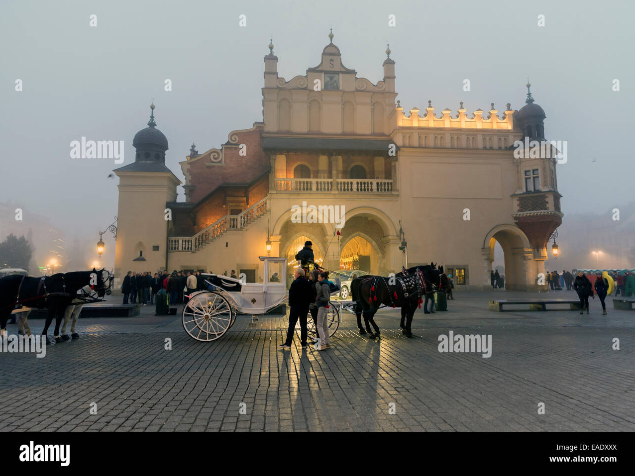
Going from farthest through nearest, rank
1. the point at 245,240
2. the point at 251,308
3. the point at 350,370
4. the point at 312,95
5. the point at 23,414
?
the point at 312,95
the point at 245,240
the point at 251,308
the point at 350,370
the point at 23,414

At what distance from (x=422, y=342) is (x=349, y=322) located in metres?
4.48

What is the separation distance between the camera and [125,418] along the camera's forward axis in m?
3.84

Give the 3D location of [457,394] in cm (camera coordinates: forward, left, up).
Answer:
(465, -182, -204)

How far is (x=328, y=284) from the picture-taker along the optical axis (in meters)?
8.27

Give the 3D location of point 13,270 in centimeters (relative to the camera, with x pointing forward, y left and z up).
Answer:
(3516, 2989, -322)

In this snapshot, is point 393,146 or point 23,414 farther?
point 393,146

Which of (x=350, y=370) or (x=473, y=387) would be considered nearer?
(x=473, y=387)

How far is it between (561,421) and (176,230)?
27.7 metres

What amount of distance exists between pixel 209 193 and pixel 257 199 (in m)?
3.64

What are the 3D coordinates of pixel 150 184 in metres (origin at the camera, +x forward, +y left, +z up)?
(25.50, 11.92, 3.80)

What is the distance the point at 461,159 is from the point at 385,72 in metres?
9.87

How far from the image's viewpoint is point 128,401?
4390 millimetres

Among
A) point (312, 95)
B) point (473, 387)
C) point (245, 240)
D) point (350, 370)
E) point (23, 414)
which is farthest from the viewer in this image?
point (312, 95)

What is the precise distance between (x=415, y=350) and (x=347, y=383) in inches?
117

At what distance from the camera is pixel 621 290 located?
25.8 meters

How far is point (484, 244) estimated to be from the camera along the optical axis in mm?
26847

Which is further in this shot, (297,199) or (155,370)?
(297,199)

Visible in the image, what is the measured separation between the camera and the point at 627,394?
15.2ft

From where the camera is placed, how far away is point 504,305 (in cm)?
1660

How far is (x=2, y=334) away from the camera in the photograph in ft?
26.5

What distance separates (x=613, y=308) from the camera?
16784 mm

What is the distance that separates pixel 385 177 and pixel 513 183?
9.82 metres
